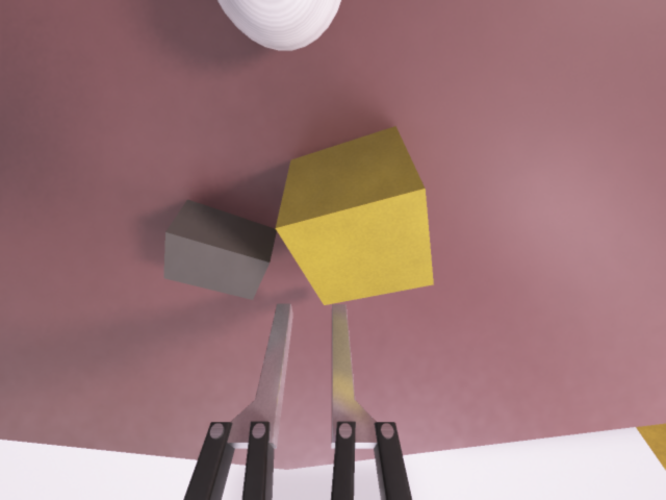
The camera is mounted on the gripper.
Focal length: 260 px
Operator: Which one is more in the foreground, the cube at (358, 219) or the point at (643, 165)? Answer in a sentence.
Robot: Weighing the cube at (358, 219) against the point at (643, 165) for camera distance, the nearer is the cube at (358, 219).
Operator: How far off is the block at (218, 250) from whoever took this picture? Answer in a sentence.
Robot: Measured from the camera, the block at (218, 250) is 4.1 in away.
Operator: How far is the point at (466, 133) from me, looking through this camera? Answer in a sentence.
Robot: From where the picture was taken, the point at (466, 133) is about 3.7 in away.
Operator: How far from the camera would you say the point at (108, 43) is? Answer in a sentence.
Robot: From where the picture was taken, the point at (108, 43) is about 2.9 in away.
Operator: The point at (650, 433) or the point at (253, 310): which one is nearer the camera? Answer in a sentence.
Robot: Comparing the point at (650, 433) and the point at (253, 310), the smaller distance from the camera belongs to the point at (253, 310).
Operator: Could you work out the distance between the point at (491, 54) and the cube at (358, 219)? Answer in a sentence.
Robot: The actual distance between the point at (491, 54) and the cube at (358, 219) is close to 2.5 in.
